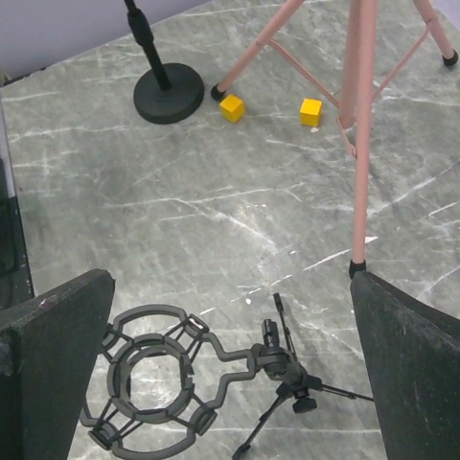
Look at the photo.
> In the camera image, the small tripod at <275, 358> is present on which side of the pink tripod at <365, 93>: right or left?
left
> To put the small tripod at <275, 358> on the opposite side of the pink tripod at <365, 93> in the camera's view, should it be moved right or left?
right
